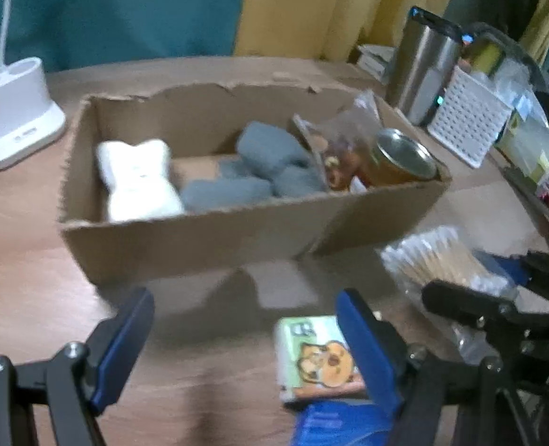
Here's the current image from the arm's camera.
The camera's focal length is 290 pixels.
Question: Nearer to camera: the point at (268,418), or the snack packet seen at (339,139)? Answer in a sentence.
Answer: The point at (268,418) is nearer the lens.

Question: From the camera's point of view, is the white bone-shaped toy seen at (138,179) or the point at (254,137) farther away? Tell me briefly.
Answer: Looks like the point at (254,137).

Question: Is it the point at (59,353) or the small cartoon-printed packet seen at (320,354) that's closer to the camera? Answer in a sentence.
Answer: The point at (59,353) sits closer.

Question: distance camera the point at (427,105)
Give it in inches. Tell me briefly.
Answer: About 13.7 inches.

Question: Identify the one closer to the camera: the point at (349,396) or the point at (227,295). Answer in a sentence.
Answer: The point at (349,396) sits closer.

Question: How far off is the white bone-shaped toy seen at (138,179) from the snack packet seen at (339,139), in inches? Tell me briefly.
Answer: ~6.3 inches

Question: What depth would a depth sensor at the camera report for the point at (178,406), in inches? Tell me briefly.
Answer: 4.8 inches, roughly.

